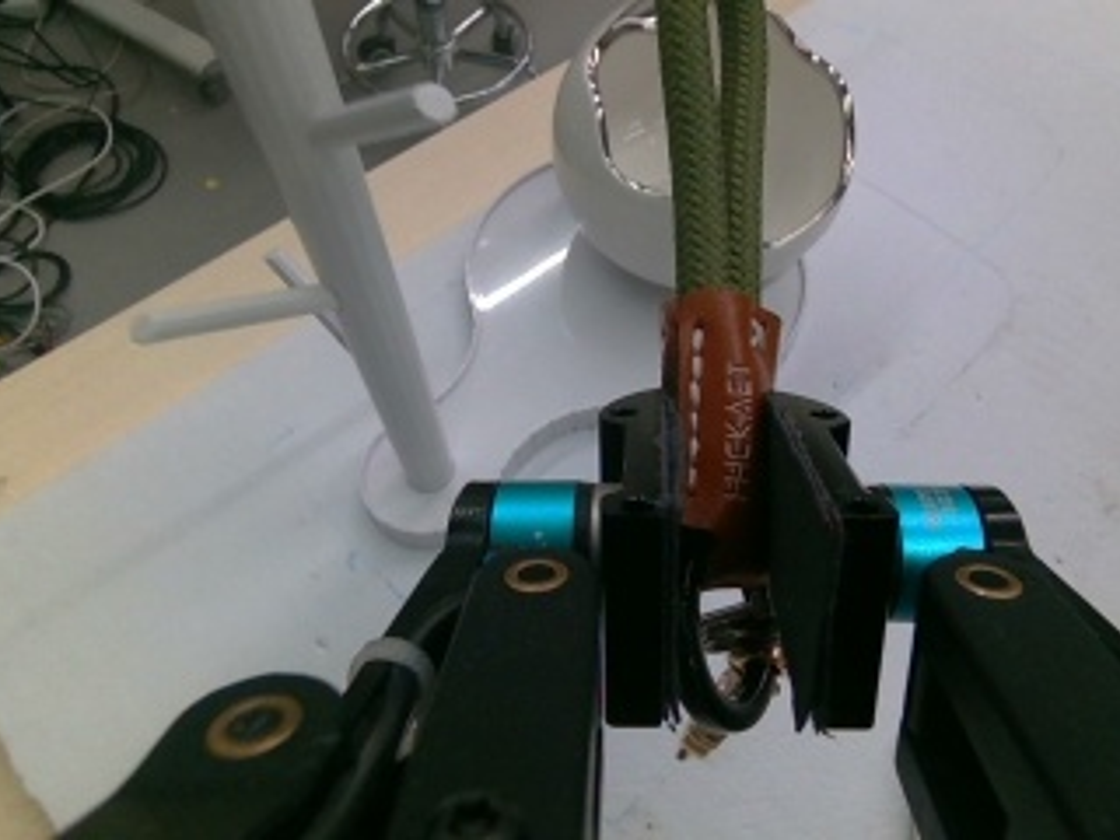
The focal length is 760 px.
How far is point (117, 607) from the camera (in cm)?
29.3
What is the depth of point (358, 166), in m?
0.17
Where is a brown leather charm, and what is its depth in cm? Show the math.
Pixel: (719, 323)
Opposite edges: (707, 582), (724, 292)
Apparent size = √((724 - 707)² + (582 - 292)²) = 290 px
Physical size ≈ 3.8 cm
Distance from the camera = focal length · physical size / apparent size = 760 · 3.8 / 290 = 10.0 cm
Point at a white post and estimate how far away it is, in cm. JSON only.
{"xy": [281, 120], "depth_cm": 15.2}
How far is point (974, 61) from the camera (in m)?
0.50
